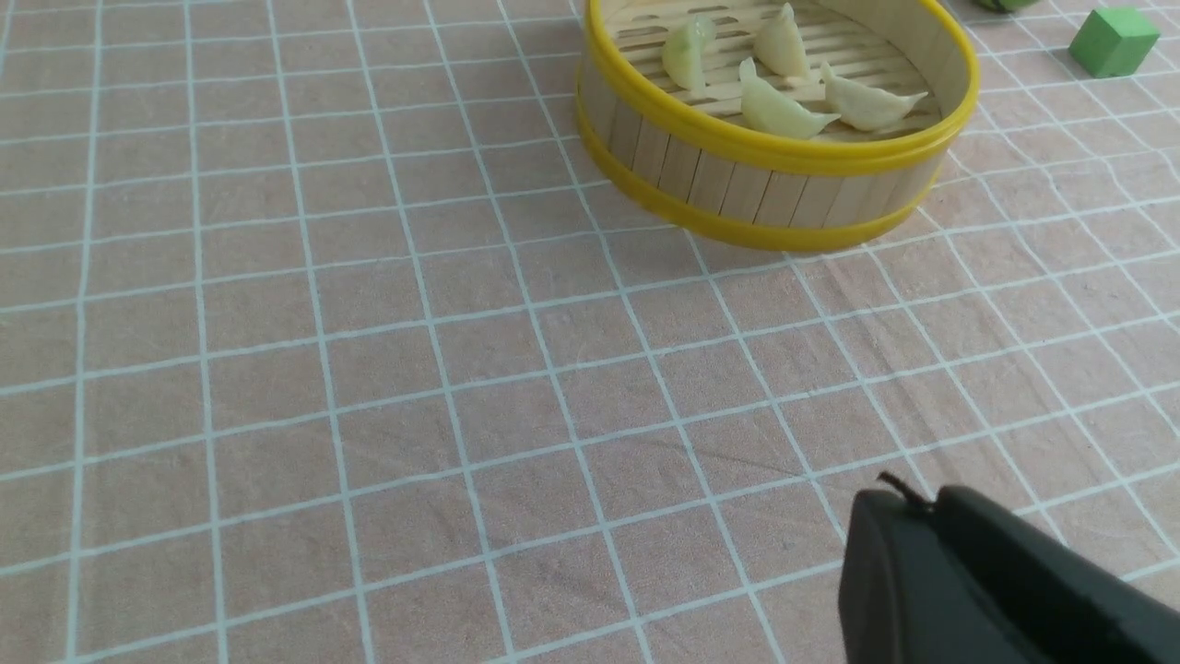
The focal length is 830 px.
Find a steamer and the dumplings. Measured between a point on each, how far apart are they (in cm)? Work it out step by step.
Steamer: pixel (766, 189), depth ≈ 42.9 cm
Dumplings: pixel (778, 108), depth ≈ 46.3 cm
Gap across the image ≈ 5.3 cm
Depth gap = 46.3 - 42.9 = 3.4 cm
Distance = sqrt(gap across the image^2 + depth gap^2) = sqrt(5.3^2 + 3.4^2) = 6.3 cm
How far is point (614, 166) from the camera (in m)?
0.473
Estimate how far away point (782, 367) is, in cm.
41.7
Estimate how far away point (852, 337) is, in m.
0.434
